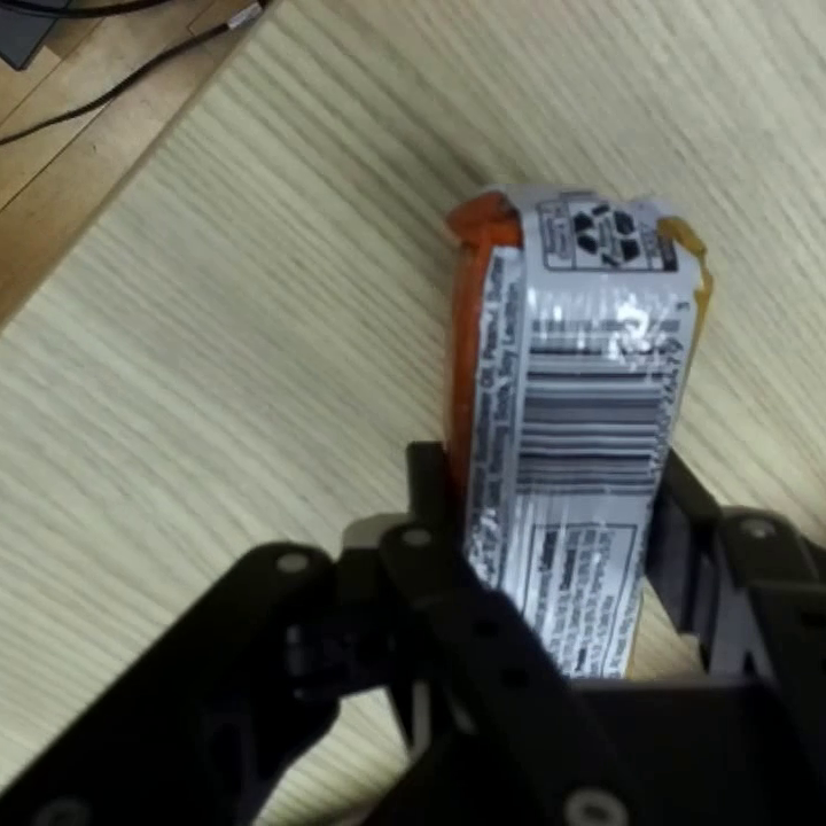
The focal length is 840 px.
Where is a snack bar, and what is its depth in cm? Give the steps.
Pixel: (598, 379)
Endpoints: (451, 431), (671, 433)
Size in the image = √((671 − 451)² + (433 − 431)²) = 220 px
Physical size ≈ 3.7 cm
Distance from the camera = focal length × physical size ÷ size in the image = 840 × 3.7 ÷ 220 = 14.1 cm
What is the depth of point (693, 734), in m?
0.086
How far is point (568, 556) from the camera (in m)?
0.150
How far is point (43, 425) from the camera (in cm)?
20.9
